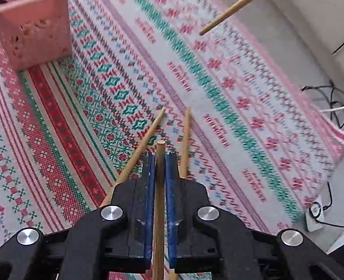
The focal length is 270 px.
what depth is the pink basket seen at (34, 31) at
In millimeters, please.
200 mm
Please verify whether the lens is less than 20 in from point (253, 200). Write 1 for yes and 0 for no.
1
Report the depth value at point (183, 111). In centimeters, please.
27.7 cm
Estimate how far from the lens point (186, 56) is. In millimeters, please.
299 mm
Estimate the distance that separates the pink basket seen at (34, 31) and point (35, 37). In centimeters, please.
1.1 cm
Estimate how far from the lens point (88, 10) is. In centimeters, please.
28.7 cm
